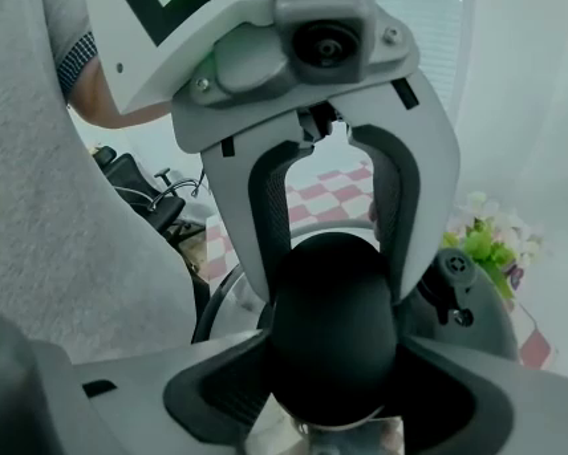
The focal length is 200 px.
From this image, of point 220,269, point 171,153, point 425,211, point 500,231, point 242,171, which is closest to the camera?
point 425,211

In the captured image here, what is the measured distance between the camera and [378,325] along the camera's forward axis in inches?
2.94

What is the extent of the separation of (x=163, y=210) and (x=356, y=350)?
172.9 cm

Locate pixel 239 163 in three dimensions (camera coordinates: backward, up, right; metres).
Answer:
(-0.107, 0.033, -0.024)

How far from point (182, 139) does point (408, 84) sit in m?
0.121

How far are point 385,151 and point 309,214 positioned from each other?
47.3 centimetres

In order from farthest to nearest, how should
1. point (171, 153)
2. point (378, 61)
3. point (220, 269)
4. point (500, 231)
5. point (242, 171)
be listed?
point (171, 153) > point (220, 269) > point (500, 231) > point (242, 171) > point (378, 61)

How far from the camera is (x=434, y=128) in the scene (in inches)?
2.91

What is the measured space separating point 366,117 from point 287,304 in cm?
9.7

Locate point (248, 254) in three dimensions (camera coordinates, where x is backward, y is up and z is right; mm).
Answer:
(-120, -15, -21)

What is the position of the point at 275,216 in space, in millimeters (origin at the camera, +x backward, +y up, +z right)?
(-121, 6, -5)

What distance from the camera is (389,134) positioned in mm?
82

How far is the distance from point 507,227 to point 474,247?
6.0cm

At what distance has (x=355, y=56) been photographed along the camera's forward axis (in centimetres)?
6.2

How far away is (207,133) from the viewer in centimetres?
10.5

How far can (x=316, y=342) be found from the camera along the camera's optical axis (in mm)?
76

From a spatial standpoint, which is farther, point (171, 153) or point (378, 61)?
point (171, 153)

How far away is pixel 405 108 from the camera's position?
76mm

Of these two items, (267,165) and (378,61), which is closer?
(378,61)

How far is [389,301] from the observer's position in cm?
8.3

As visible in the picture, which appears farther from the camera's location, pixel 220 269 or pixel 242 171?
pixel 220 269

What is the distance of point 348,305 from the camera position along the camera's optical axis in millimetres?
84

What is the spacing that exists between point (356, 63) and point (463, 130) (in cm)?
64.7
